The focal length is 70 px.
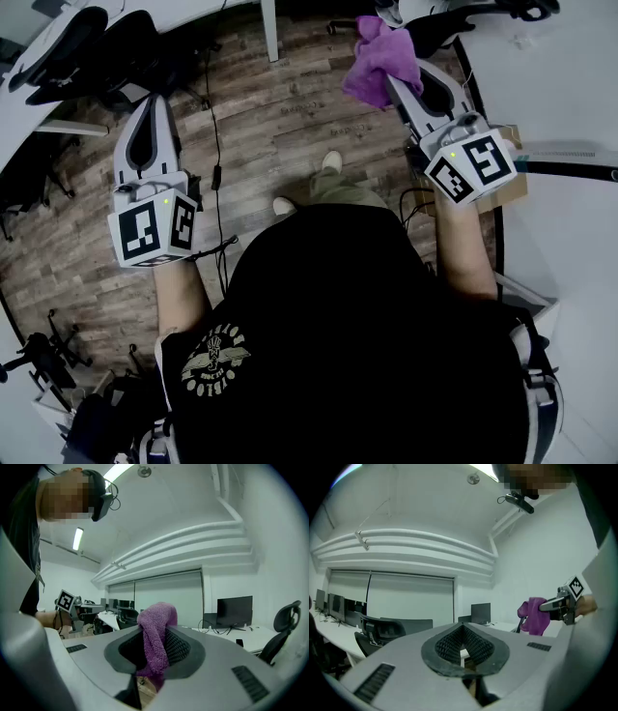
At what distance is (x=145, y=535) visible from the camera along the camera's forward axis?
1784 mm

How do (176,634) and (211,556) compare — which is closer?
(176,634)

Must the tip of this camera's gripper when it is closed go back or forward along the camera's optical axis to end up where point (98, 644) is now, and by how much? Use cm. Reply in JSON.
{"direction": "back", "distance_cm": 6.2}

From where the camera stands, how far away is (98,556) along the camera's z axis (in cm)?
301.5

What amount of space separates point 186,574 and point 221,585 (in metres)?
0.672

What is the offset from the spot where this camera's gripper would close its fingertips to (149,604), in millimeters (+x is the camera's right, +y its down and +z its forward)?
(-155, 375, 1648)

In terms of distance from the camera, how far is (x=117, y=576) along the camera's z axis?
2311mm

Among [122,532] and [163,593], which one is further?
[122,532]

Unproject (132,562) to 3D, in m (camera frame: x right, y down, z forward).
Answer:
(-0.529, -0.531, 1.494)

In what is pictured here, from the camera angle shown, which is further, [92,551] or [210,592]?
[92,551]

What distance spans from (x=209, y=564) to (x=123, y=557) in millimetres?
1555

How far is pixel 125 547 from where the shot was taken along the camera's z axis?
2199mm

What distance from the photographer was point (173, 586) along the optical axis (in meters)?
1.515

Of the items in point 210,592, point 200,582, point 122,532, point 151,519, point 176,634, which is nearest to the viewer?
point 176,634

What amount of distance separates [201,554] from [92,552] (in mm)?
4350

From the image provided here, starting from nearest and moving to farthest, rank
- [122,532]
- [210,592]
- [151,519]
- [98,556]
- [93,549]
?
[210,592], [151,519], [122,532], [93,549], [98,556]

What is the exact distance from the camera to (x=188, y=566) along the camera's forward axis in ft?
3.971

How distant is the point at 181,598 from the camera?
139.7 cm

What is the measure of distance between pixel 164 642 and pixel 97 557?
15.005 ft

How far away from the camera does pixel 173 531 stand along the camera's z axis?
4.431 feet

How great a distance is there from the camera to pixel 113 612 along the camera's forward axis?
1982 millimetres

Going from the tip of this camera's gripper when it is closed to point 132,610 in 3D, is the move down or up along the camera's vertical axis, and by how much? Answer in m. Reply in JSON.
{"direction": "down", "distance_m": 0.189}

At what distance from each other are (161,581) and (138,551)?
82.2 cm

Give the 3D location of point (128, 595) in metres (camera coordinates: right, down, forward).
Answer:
(-0.888, 0.261, 2.198)

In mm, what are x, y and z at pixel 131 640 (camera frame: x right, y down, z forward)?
(-26, 56, 64)

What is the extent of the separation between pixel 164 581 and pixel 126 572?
1123mm

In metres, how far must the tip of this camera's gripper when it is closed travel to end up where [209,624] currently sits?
1.187
